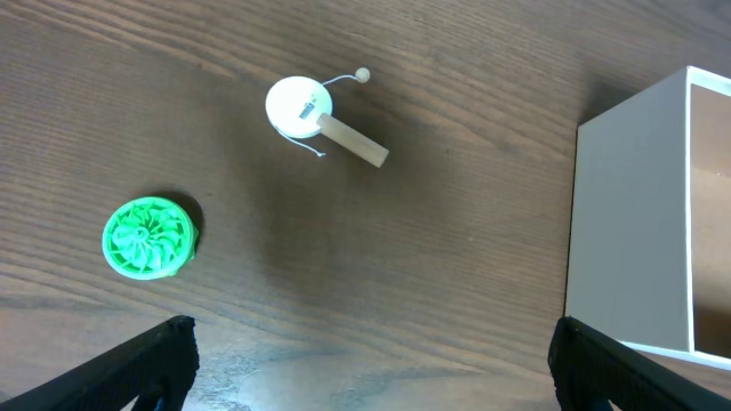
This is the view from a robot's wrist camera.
**Estimate the position of the ribbed green plastic disc with respect to the gripper's fingertips: three numbers x, y, z in centimeters, camera axes x right, y down, z forward.**
-13.4, -1.7, 13.4

